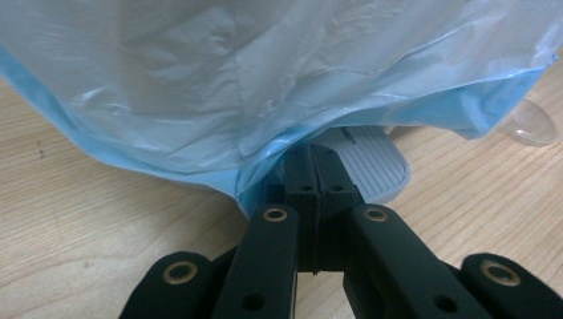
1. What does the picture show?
A black robot gripper is at a blue and whitish plastic bag above a light wooden surface, with a pale ridged object partly hidden behind it.
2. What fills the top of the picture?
A plastic bag
3. Looking at this photo, what's the depth of the blue bin liner located at x=199, y=100?
7.1cm
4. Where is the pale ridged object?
It is on the wooden surface, partly under the plastic bag.
5. Camera distance of the spot at x=158, y=181?
14.2cm
6. What distance is the spot at x=444, y=180 from the camera at?
15.8cm
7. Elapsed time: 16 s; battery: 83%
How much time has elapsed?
16 seconds have elapsed.
